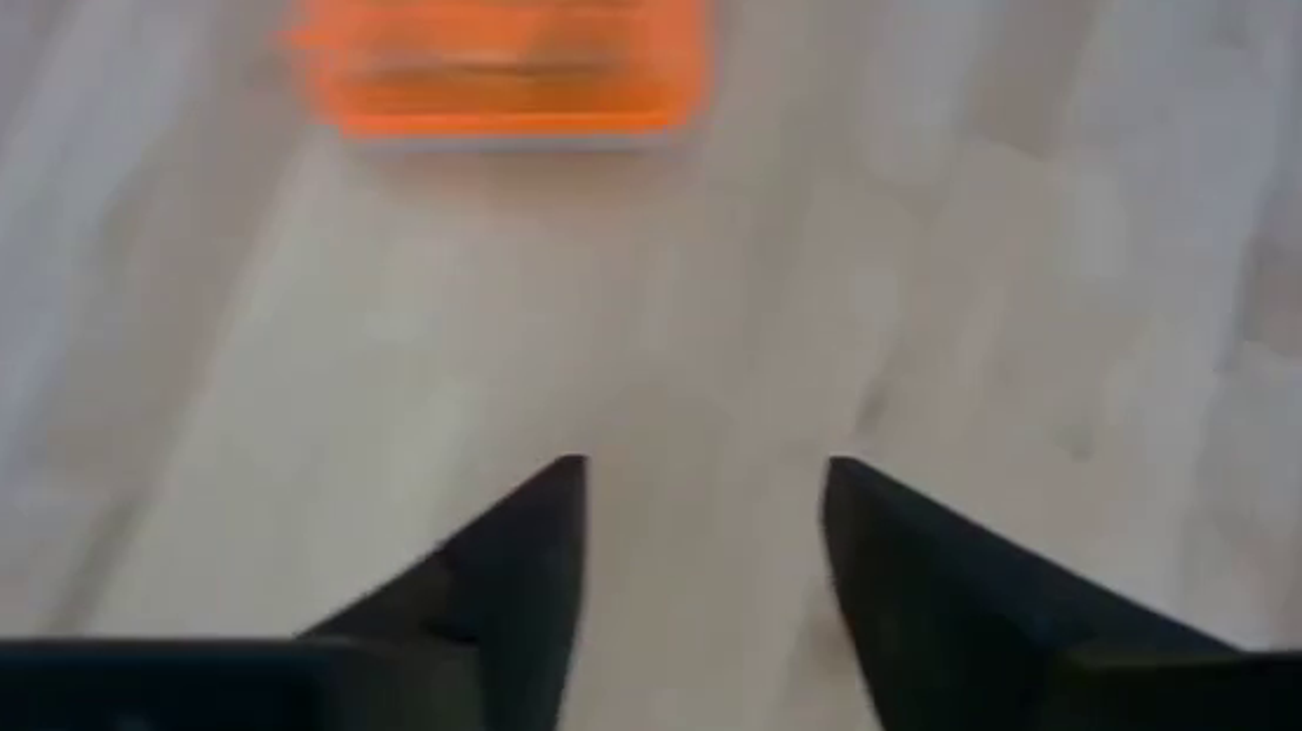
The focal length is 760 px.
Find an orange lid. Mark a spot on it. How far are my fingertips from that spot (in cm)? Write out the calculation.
Where the fingertips would meet: pixel (706, 500), depth ≈ 11.0 cm
Orange lid: pixel (475, 34), depth ≈ 28.1 cm
Forward = object depth − fingertip depth = 28.1 − 11.0 = 17.1 cm
Right of the fingertips ≈ -7.0 cm
Down from the fingertips ≈ -14.3 cm
Total distance = √(forward² + right² + down²) = √(17.1² + (-7.0)² + (-14.3)²) = 23.4 cm
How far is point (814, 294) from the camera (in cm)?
29.7
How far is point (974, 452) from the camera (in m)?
0.297
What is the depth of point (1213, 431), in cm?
31.1
